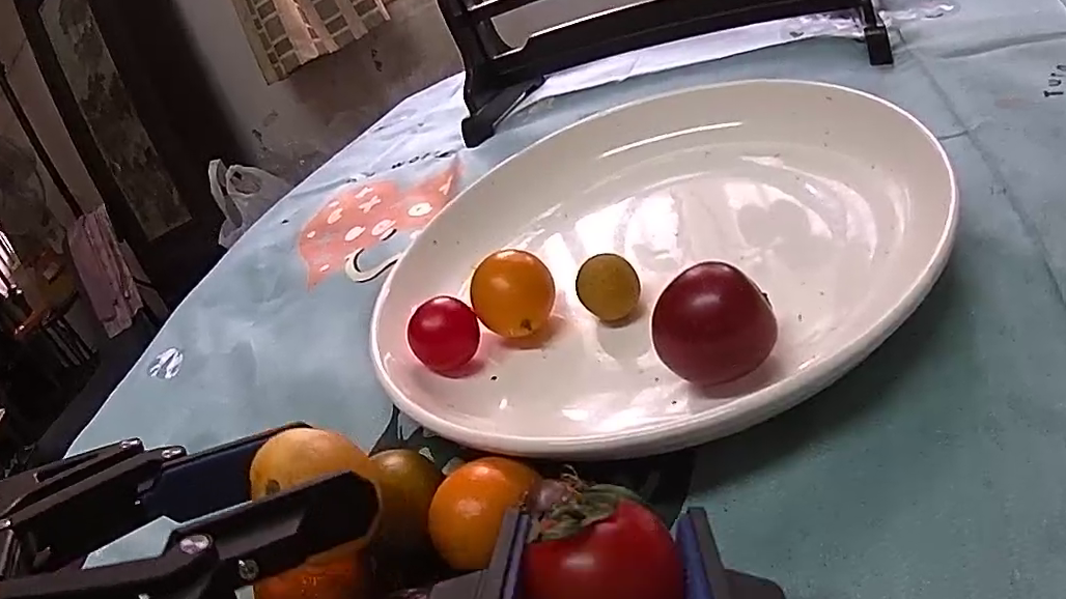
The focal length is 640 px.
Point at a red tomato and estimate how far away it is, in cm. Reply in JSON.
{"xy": [711, 319], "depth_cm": 18.9}
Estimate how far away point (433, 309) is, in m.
0.254
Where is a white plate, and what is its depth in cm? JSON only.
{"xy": [815, 188], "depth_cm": 27.9}
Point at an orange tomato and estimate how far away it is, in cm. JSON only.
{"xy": [470, 506], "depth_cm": 17.7}
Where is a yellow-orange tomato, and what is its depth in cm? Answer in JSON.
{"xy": [510, 291], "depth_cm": 25.1}
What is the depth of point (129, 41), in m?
1.103
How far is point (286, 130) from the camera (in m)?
1.432
